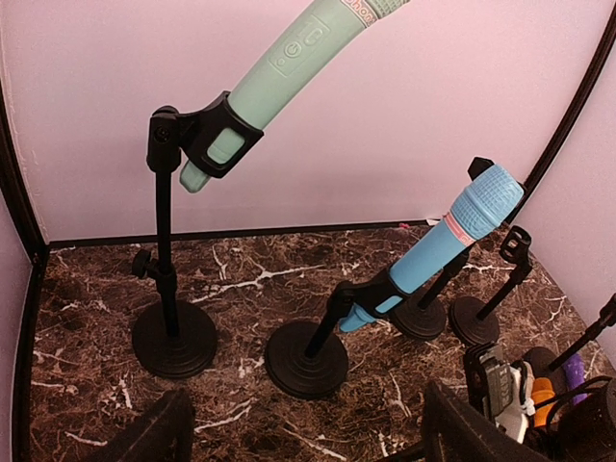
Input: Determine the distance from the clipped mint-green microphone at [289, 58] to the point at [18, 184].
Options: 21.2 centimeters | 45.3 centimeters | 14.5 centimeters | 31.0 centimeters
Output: 45.3 centimeters
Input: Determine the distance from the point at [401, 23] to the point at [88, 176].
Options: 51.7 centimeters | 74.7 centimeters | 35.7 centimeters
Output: 51.7 centimeters
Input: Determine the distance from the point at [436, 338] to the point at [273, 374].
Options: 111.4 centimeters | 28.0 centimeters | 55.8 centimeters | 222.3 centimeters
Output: 28.0 centimeters
